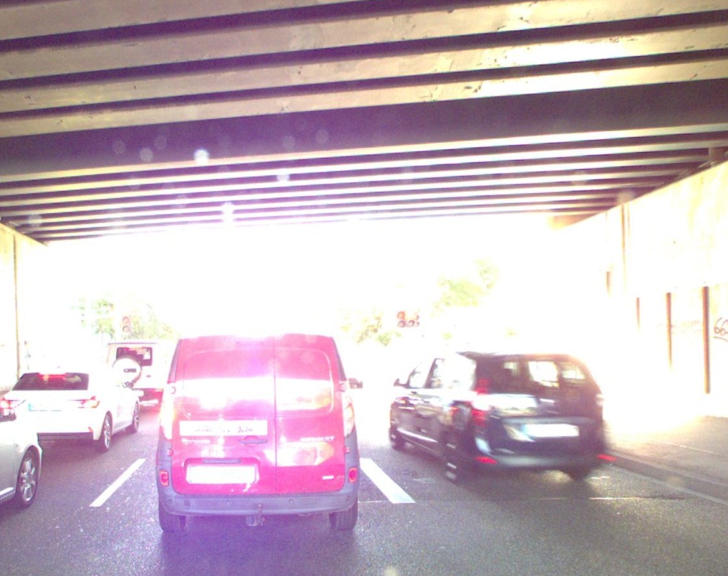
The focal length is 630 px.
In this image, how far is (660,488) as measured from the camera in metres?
7.52

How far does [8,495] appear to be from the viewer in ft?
17.8

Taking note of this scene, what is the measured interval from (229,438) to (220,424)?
141mm

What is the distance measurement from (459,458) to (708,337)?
7734 mm

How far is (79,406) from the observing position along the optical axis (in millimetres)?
9130

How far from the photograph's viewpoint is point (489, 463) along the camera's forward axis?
687 cm

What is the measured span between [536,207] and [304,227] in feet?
21.0

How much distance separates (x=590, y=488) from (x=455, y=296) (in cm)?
6543

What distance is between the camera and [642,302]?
1533cm

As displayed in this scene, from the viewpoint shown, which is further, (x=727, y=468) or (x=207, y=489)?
(x=727, y=468)

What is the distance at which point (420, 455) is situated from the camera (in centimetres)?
962

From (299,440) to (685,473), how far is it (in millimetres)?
5009

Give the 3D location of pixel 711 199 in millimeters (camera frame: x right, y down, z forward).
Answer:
(6191, -1521, 13349)

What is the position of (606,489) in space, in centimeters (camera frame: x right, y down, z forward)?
(259, 224, 744)

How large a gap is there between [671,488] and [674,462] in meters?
0.88

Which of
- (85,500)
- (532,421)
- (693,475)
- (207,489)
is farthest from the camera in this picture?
(693,475)

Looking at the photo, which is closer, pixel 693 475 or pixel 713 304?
pixel 693 475

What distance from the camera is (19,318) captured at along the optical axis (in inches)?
611

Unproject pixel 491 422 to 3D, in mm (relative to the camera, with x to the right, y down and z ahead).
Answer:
(1279, 1441, 7028)

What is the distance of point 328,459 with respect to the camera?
5083 millimetres

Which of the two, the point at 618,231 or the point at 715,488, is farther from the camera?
the point at 618,231

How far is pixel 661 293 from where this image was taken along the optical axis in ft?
48.2

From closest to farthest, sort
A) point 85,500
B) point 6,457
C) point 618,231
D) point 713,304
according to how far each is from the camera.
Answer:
1. point 6,457
2. point 85,500
3. point 713,304
4. point 618,231
